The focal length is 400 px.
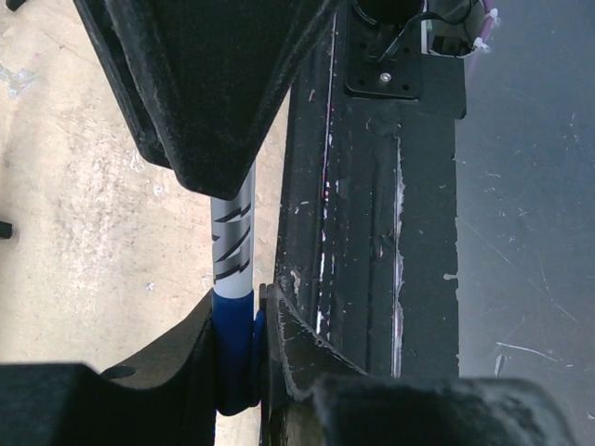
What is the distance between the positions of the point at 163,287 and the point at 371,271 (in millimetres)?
167

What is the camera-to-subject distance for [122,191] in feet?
1.071

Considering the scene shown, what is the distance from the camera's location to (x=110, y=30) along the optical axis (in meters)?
0.067

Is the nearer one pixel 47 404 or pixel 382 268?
pixel 47 404

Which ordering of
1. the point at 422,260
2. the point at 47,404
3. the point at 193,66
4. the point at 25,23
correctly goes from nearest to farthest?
the point at 47,404
the point at 193,66
the point at 422,260
the point at 25,23

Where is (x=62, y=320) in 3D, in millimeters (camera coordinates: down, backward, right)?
(75, -294, -181)

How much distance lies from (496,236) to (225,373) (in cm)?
30.2

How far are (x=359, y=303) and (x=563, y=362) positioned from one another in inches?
6.45

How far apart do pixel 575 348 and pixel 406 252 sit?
0.149 meters

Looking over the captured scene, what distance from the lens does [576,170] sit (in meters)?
0.367

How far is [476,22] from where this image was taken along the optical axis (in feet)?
1.296

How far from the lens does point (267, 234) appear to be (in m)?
0.330

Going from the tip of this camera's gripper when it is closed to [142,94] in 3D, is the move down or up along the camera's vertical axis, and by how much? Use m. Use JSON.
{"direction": "up", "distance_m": 0.047}

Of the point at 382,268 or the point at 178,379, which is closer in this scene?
the point at 178,379

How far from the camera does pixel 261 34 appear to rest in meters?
0.061

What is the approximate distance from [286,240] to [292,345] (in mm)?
242

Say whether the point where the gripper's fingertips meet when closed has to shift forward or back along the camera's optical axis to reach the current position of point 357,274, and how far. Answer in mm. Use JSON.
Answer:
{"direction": "forward", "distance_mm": 178}

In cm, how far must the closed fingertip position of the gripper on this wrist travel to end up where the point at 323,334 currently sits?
17.8

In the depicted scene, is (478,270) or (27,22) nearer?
(478,270)

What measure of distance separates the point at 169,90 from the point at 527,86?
1.358 ft

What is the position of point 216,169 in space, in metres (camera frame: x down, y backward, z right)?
(-0.010, -0.072, -0.015)

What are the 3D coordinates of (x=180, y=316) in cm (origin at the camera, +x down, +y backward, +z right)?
(7.3, -30.5, -9.1)

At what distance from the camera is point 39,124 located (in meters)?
0.334

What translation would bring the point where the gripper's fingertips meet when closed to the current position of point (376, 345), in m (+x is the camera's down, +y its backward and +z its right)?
(0.068, -0.163, 0.078)

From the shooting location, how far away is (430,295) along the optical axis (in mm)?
324

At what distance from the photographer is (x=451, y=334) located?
1.039ft

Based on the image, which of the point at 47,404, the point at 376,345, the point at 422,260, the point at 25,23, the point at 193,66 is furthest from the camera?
the point at 25,23
